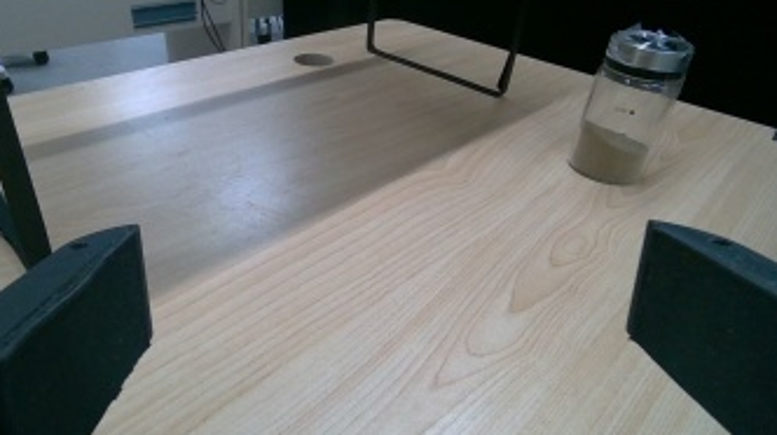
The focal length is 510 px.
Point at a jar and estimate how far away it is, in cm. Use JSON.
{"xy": [633, 106], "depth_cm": 41.1}
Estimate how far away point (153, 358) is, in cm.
26.1
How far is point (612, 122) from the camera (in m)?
0.425
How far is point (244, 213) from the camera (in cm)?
37.9
